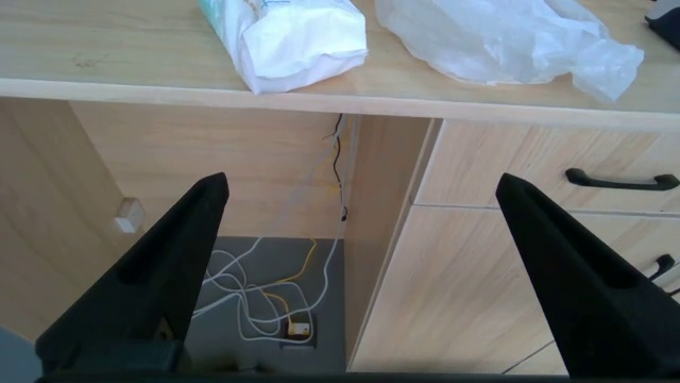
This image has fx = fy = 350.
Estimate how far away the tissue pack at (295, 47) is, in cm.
29.9
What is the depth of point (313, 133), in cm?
96.1
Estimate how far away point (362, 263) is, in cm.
79.3
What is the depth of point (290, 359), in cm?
107.7
